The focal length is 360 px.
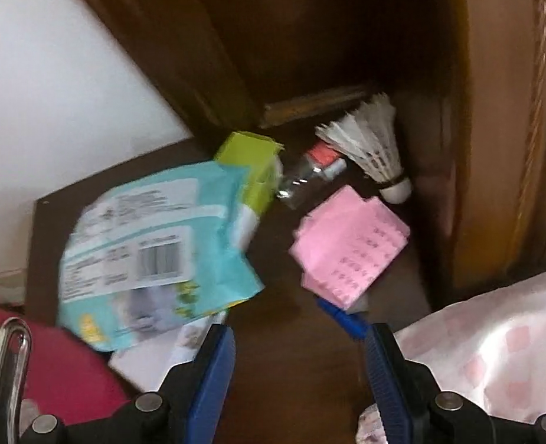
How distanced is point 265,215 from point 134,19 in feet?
0.658

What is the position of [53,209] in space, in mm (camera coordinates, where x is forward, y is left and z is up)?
(418, 291, 18)

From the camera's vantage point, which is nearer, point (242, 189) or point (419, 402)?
point (419, 402)

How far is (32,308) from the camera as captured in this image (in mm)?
375

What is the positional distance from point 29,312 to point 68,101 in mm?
262

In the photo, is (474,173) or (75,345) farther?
(75,345)

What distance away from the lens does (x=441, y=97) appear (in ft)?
0.503

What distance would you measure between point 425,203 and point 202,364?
19.8 cm

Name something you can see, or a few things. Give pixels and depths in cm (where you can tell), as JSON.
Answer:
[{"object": "dark wooden bedside table", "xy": [294, 433], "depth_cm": 25.2}, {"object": "yellow-green box", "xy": [251, 155], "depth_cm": 30.9}, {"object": "light blue wipes packet", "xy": [147, 256], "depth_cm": 26.3}, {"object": "small clear bottle", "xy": [307, 173]}, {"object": "shuttlecock", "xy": [374, 144], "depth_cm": 25.9}]

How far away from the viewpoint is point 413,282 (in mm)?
269

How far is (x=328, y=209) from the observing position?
0.274 meters

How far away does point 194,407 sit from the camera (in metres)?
0.075

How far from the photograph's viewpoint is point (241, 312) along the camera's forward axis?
304mm

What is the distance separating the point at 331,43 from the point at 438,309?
0.221 m

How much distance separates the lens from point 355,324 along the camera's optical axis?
267 mm

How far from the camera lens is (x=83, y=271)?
0.295 m

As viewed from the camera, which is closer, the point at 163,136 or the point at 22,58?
the point at 22,58

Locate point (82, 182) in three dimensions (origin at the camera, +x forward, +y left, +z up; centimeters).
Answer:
(40.9, 23.8, 5.1)
